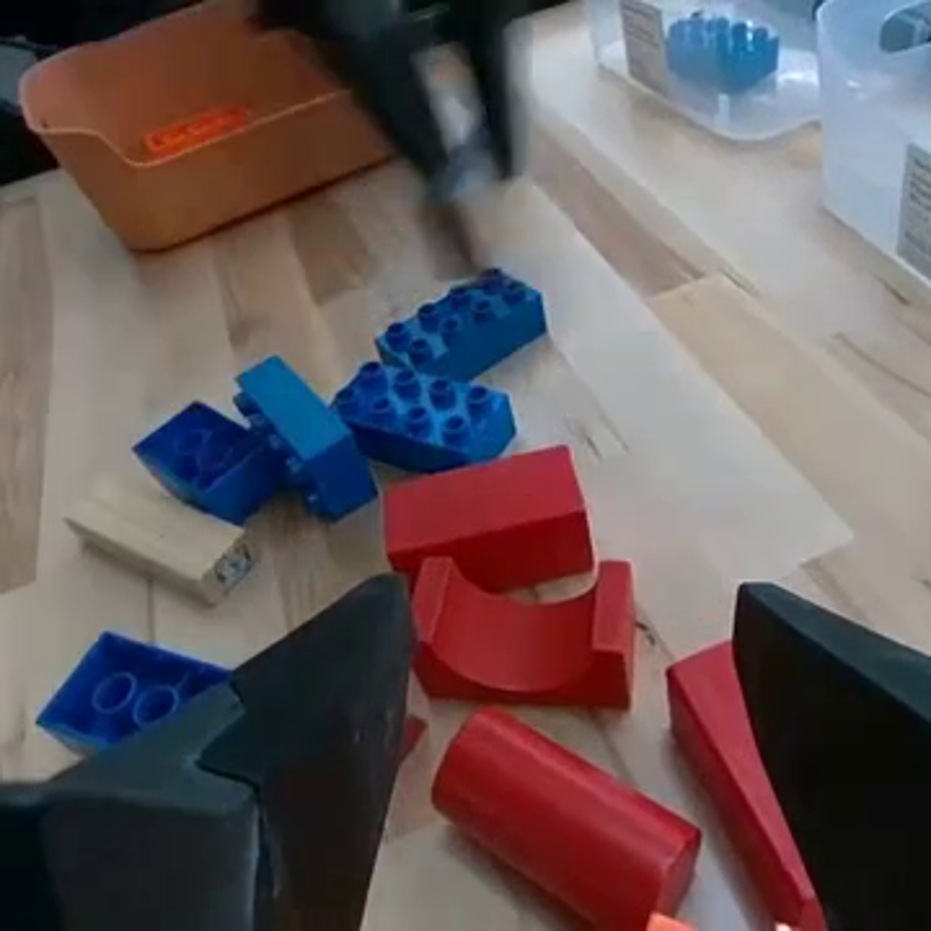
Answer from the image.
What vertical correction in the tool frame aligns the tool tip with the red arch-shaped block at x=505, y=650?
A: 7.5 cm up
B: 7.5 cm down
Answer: B
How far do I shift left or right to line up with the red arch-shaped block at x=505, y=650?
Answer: 1.2 cm left
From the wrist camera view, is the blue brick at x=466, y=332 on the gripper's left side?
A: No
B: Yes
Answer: B
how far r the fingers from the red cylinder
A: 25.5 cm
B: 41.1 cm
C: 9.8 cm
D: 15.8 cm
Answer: C
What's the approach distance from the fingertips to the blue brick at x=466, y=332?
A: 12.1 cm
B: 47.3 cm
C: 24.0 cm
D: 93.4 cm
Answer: C
